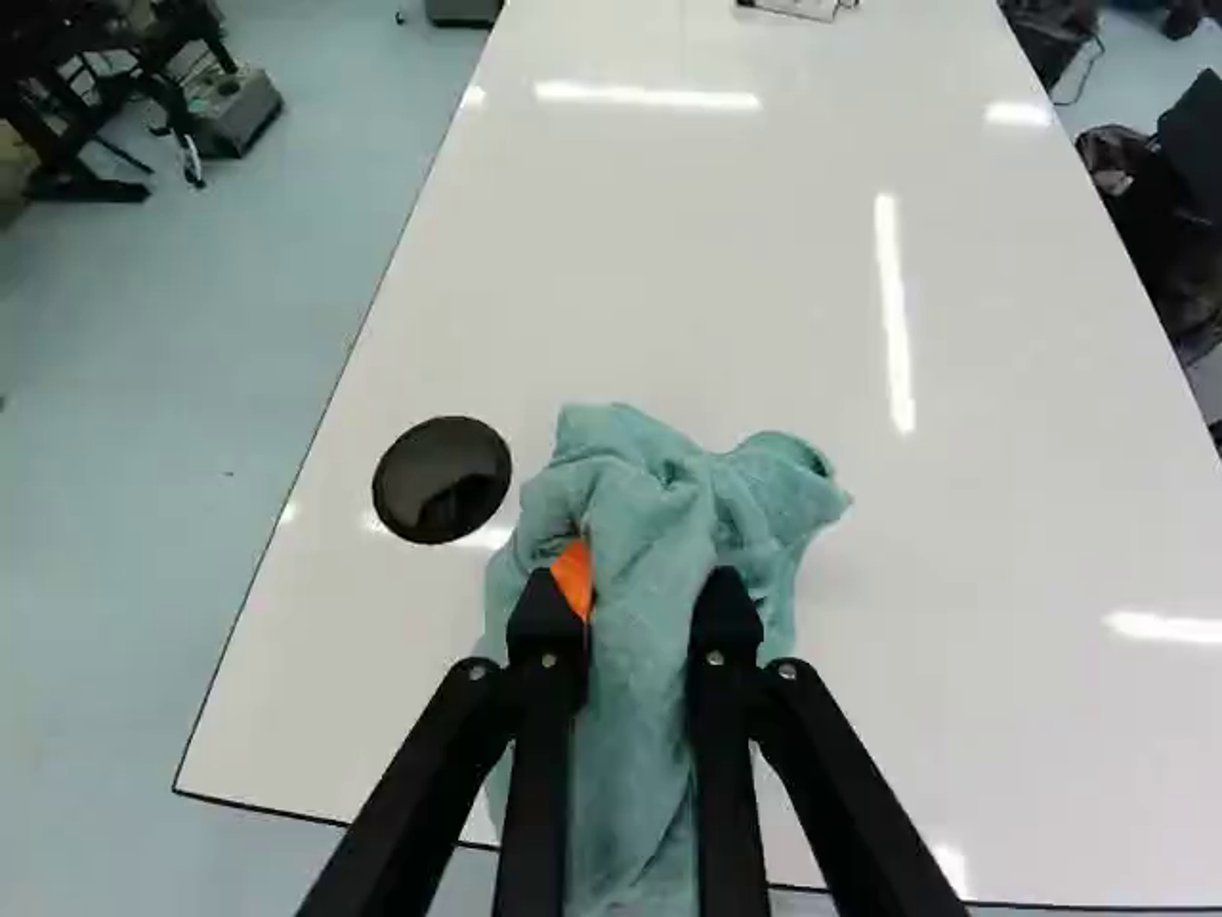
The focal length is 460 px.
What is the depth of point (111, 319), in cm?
140.3
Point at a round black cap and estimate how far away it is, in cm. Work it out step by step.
Pixel: (442, 482)
Edge pixels: (390, 532), (494, 428)
Apparent size = √((494 - 390)² + (532 - 428)²) = 147 px
True size ≈ 9.0 cm
Depth = focal length · true size / apparent size = 460 · 9.0 / 147 = 28.2 cm
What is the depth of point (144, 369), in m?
1.319
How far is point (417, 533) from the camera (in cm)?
27.4
